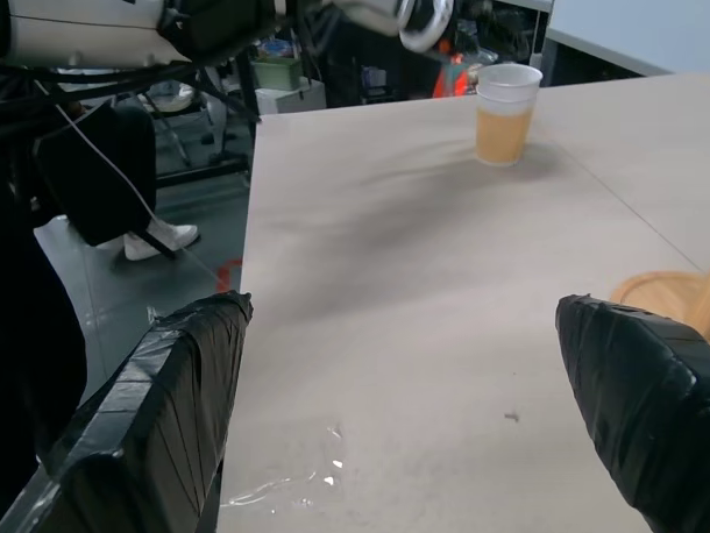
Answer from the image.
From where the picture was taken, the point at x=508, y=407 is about 11.1 in away.
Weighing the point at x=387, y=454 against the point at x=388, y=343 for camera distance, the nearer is the point at x=387, y=454.
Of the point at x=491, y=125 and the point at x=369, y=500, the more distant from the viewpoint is the point at x=491, y=125.
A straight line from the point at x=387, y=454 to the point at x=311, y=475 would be 1.8 in long.
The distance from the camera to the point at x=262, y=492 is 9.9 in.
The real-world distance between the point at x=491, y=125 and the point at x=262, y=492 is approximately 16.7 in.
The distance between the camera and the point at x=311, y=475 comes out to 10.1 in.
